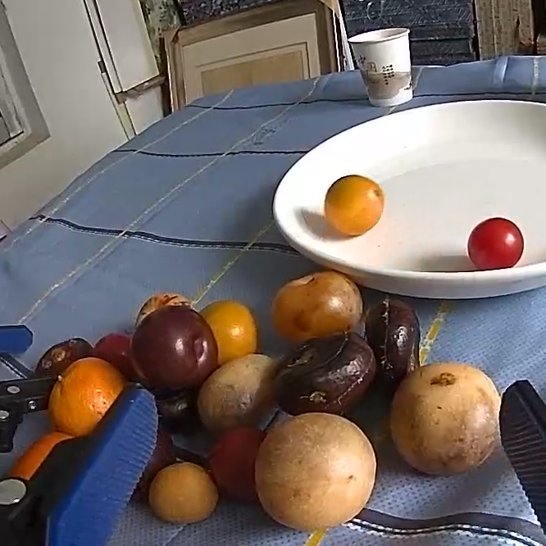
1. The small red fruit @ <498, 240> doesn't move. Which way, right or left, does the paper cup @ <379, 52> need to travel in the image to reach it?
right
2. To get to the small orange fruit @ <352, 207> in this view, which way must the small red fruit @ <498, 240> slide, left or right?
left
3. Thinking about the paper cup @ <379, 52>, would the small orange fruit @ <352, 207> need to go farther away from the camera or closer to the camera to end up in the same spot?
farther
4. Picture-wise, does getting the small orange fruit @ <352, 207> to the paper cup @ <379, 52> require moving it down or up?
up
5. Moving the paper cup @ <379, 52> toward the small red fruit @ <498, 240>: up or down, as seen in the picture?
down
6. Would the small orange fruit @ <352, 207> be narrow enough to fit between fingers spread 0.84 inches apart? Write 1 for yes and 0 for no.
0
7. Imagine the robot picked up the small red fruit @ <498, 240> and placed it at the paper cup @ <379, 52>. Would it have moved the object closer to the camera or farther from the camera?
farther
